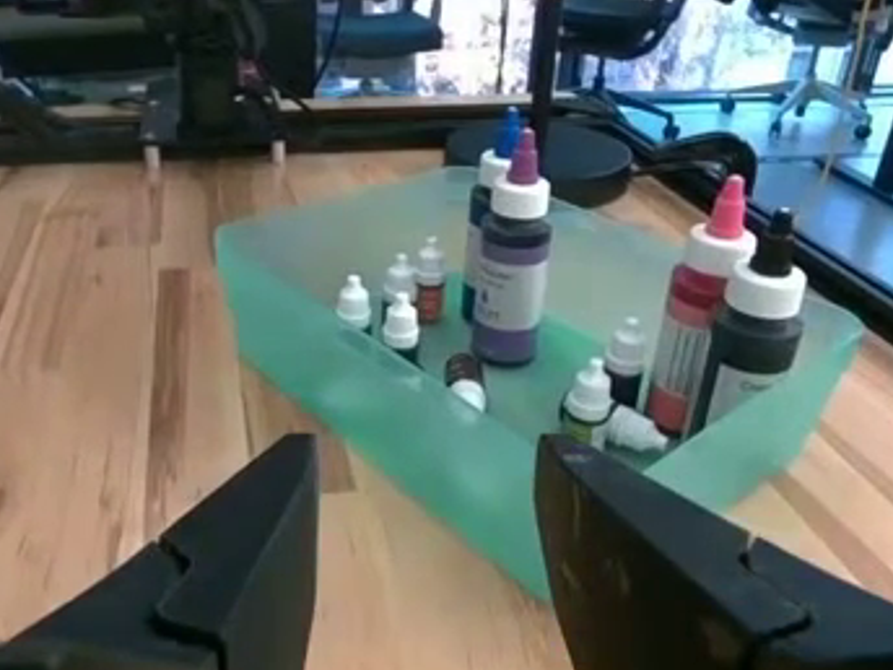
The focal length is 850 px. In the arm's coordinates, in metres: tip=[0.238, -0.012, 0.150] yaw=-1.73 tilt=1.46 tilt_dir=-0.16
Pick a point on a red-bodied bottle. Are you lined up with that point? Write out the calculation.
Red-bodied bottle: at (720, 245)
Spot straight below the gripper: below the image
Offset right in the image ≈ 0.141 m
Offset up in the image ≈ 0.240 m
Image right, in the arm's axes = (cos(yaw), sin(yaw)) = (cos(-1.73), sin(-1.73)) = (-0.159, -0.987)
Image up, in the arm's axes = (-sin(yaw), cos(yaw)) = (0.987, -0.159)
Move = offset right * image right + offset up * image up = 0.141 * (-0.159, -0.987) + 0.240 * (0.987, -0.159) = (0.214, -0.177) m
New position = tip + move = (0.238, -0.012) + (0.214, -0.177) = (0.452, -0.189) m
Length of the move = sqrt(0.214^2 + (-0.177)^2) = 0.278 m
Lined up (within 0.02 m)? 0.278 >= 0.02, so no
